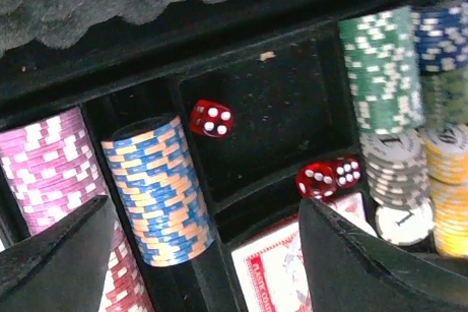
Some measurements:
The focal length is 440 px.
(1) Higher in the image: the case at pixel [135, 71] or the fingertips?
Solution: the case at pixel [135, 71]
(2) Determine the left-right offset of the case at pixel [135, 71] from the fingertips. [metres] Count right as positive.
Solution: -0.030
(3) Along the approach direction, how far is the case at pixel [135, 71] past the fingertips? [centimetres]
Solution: 7.1
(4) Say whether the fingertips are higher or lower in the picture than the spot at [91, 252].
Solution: higher
